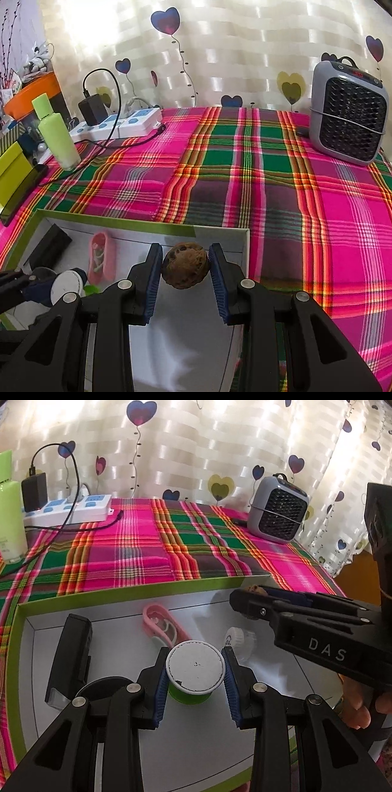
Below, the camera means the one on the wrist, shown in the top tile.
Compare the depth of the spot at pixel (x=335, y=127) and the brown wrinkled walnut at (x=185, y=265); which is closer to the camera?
brown wrinkled walnut at (x=185, y=265)
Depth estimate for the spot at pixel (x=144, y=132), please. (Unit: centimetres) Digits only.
30.5
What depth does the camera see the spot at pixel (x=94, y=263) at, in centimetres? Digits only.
13.4
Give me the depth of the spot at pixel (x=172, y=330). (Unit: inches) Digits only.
4.2
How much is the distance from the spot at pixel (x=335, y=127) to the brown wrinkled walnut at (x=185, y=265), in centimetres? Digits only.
23.4
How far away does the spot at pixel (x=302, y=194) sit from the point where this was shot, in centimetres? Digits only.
17.5
